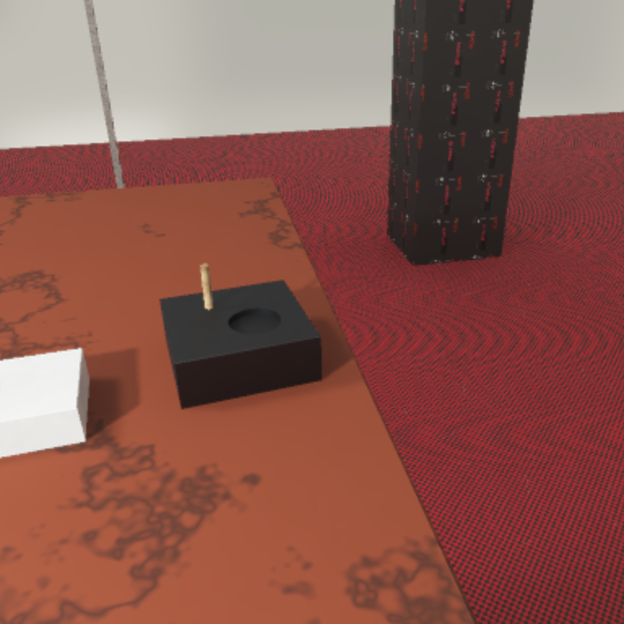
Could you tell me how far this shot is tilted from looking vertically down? 62°
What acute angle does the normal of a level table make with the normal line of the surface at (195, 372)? 90°
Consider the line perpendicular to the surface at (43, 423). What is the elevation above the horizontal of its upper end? 1°
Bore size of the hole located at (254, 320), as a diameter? 0.030 metres
